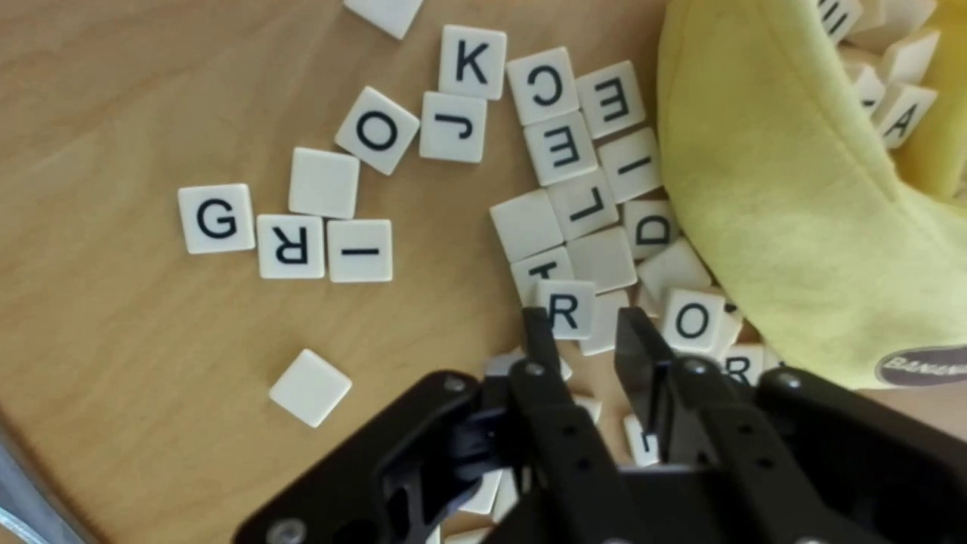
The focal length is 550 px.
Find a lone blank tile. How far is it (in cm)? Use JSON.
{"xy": [311, 387], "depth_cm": 17.6}
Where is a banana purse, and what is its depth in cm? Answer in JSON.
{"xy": [755, 189], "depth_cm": 14.9}
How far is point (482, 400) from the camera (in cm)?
12.1
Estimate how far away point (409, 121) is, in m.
0.164
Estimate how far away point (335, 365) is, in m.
0.178
